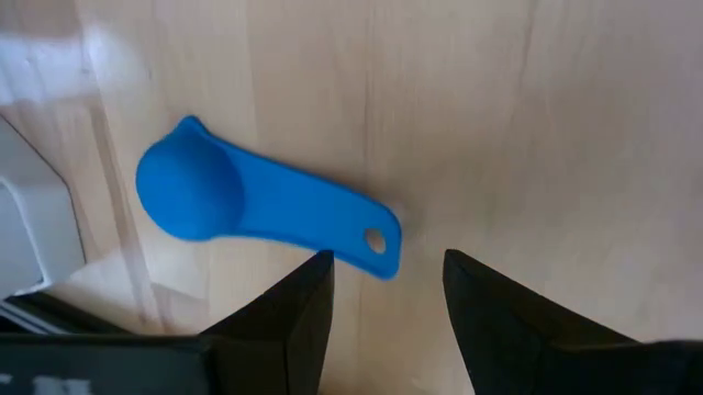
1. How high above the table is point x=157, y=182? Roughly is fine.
Approximately 0.02 meters
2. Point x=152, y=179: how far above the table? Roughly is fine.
Approximately 0.02 meters
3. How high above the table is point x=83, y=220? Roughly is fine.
Approximately 0.00 meters
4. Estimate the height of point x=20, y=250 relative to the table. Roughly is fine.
Approximately 0.03 meters
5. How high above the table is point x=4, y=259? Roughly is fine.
Approximately 0.04 meters
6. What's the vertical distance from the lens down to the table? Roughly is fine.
Approximately 0.11 meters
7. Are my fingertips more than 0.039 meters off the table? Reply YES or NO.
NO
